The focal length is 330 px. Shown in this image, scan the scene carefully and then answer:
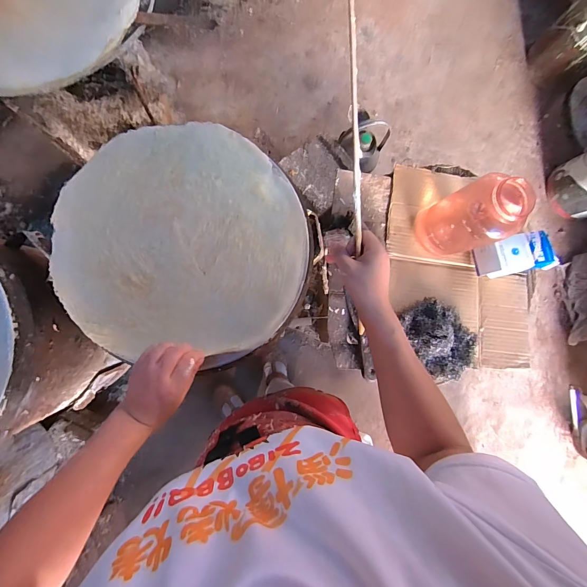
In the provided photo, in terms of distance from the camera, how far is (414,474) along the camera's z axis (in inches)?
9.77

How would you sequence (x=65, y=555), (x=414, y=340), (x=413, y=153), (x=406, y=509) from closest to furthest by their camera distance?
(x=406, y=509), (x=65, y=555), (x=414, y=340), (x=413, y=153)

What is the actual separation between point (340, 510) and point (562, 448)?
70.13 inches

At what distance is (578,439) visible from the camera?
1.445 meters

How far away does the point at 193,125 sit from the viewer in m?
0.510

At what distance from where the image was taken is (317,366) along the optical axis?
1389 millimetres

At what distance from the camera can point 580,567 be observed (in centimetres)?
18.9

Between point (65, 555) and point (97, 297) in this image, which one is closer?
point (65, 555)

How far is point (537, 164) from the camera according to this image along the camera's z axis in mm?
1705

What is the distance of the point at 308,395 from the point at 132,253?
480 mm

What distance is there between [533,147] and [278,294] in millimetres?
1927

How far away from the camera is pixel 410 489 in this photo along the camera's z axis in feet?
0.789

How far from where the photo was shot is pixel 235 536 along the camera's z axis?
0.779ft

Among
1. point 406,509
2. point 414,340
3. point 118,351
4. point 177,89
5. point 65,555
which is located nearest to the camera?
point 406,509

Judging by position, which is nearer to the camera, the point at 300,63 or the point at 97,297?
the point at 97,297

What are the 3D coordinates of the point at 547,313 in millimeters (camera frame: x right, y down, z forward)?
(1245, 100, 1605)

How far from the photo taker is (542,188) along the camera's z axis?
1670 mm

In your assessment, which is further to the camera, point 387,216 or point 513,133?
point 513,133

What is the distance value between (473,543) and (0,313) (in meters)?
0.572

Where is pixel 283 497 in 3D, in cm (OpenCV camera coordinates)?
(-0.8, 16.3, 26.2)

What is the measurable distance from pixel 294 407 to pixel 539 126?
6.654ft

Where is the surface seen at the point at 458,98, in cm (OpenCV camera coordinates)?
(82.7, -97.5, 164.1)

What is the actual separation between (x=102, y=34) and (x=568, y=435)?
2.075m
